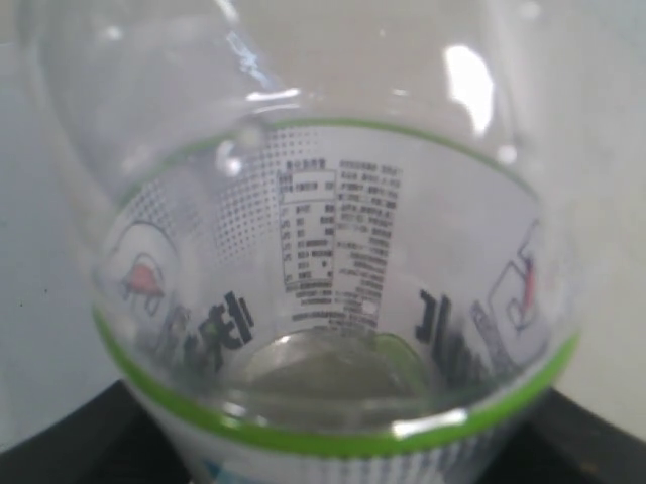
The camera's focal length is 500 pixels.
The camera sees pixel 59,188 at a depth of 282 millimetres.
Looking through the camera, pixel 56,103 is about 314 millimetres away.
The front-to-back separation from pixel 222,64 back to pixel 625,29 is 90 millimetres.
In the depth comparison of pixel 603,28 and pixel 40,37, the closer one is pixel 40,37.
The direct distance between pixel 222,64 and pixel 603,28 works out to 327 millimetres.
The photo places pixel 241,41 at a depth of 359 millimetres.
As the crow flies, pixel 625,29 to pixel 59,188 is 464 millimetres.
